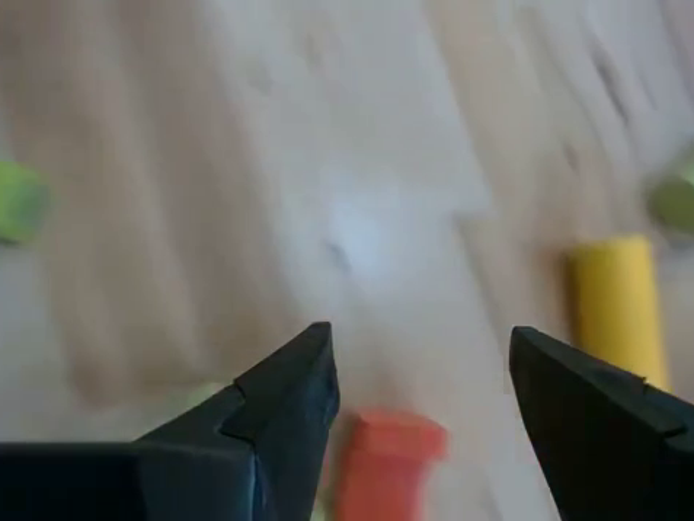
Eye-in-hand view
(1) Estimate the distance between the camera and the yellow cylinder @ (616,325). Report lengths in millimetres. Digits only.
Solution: 176
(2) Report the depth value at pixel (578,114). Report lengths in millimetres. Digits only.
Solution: 214
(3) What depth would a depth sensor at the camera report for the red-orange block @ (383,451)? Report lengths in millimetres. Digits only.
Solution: 161
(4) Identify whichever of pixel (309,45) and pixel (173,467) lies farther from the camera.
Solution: pixel (309,45)
